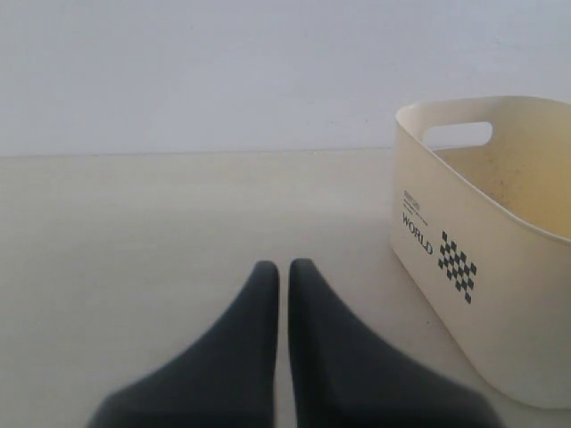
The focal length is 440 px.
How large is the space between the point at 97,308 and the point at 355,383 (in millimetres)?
393

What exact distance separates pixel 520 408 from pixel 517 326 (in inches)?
2.87

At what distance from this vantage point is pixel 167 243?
0.49m

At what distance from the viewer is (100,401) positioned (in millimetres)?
313

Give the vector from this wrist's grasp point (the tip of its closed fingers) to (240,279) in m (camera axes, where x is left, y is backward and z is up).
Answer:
(0.043, -0.303, -0.050)

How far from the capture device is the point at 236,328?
0.08 meters

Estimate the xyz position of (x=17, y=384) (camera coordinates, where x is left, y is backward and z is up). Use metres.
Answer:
(0.202, -0.336, -0.145)

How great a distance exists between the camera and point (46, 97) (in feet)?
2.13

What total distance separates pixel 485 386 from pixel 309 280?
0.28 metres

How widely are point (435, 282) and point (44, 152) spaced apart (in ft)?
2.00

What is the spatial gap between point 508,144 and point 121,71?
0.51m

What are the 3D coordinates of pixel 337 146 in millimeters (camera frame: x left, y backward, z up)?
(-87, -708, 77)

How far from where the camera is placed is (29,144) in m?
0.68

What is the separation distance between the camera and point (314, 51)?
62.4 cm

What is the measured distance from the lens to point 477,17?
2.002ft

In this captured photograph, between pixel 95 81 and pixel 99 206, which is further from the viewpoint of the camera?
pixel 95 81

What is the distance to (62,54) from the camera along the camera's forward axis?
0.61 meters

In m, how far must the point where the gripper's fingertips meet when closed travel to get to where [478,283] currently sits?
0.23

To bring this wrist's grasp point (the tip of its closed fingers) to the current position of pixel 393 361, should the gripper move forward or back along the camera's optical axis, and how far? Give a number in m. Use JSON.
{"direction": "back", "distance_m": 0.048}

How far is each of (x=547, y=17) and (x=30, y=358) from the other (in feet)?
2.39

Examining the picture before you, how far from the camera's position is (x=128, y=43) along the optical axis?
2.001 feet

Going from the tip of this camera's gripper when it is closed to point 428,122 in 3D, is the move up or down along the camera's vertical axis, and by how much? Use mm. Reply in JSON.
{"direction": "up", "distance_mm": 102}

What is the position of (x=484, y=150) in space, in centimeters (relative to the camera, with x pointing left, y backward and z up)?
(-20.9, -46.2, 4.6)

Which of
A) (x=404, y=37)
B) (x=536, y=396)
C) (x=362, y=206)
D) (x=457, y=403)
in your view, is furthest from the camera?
(x=404, y=37)

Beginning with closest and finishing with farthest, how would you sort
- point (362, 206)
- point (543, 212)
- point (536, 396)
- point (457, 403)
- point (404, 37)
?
point (457, 403) < point (536, 396) < point (543, 212) < point (362, 206) < point (404, 37)

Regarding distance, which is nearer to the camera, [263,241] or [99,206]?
[263,241]

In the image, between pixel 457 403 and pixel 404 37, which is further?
pixel 404 37
